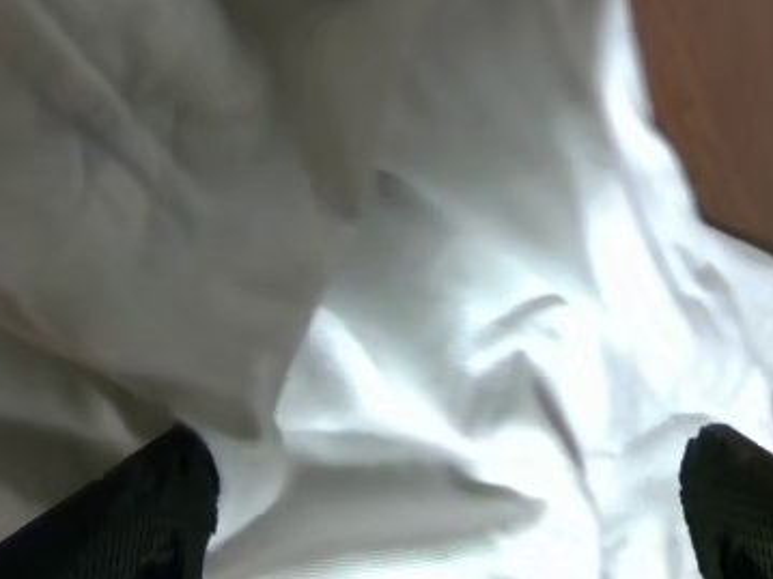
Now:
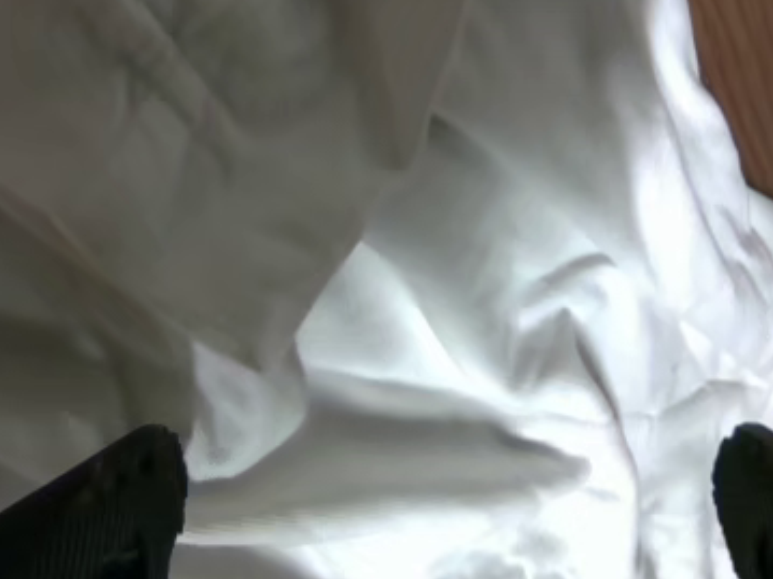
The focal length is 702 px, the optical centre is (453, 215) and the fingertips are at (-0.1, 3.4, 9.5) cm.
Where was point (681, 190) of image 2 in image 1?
[634, 229]
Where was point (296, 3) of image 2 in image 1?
[237, 59]
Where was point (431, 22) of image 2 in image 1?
[365, 80]
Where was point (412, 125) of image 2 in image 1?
[357, 177]
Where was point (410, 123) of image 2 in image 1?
[356, 175]
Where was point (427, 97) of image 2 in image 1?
[369, 152]
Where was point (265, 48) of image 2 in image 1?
[213, 101]
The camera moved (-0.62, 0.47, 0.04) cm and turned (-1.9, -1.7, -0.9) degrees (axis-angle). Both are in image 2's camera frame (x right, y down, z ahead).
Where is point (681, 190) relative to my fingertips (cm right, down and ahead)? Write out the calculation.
In image 1: (634, 229)
Lens distortion: small
Corrected for the turn = (634, 229) rotated by (1.9, 1.7, 0.9) degrees = (656, 209)
Parallax in x = 656 - 681 = -25 px
Pixels from centre = 656 - 453 = 203 px
Depth = (focal length * move right - pixels from centre * move ahead) / parallax = (702 * (-0.62) - 203 * 0.04) / (-25) = (-435.24 - 8.12) / (-25) = -443.36 / (-25) = 17.7 cm
Right of the camera = (x - centre x) * depth / focal length = (681 - 453) * 17.7 / 702 = 5.7 cm
Down from the camera = (y - centre y) * depth / focal length = (190 - 215) * 17.7 / 702 = -0.6 cm
From the fingertips = (right, down, depth) - fingertips = (5.7, -0.6, 17.7) - (-0.1, 3.4, 9.5) = (5.8, -4.0, 8.2) cm
If I closed now, would that point be between the fingertips? no
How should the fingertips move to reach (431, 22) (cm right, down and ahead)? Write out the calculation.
In image 1: (365, 80)
Lens distortion: small
Corrected for the turn = (365, 80) rotated by (1.9, 1.7, 0.9) degrees = (388, 55)
Parallax in x = 388 - 431 = -43 px
Pixels from centre = 388 - 453 = -65 px
Depth = (focal length * move right - pixels from centre * move ahead) / parallax = (702 * (-0.62) - (-65) * 0.04) / (-43) = (-435.24 - (-2.6)) / (-43) = -432.64 / (-43) = 10.1 cm
Right of the camera = (x - centre x) * depth / focal length = (431 - 453) * 10.1 / 702 = -0.3 cm
Down from the camera = (y - centre y) * depth / focal length = (22 - 215) * 10.1 / 702 = -2.8 cm
From the fingertips = (right, down, depth) - fingertips = (-0.3, -2.8, 10.1) - (-0.1, 3.4, 9.5) = (-0.2, -6.2, 0.6) cm
If I closed now, would that point be between the fingertips? no
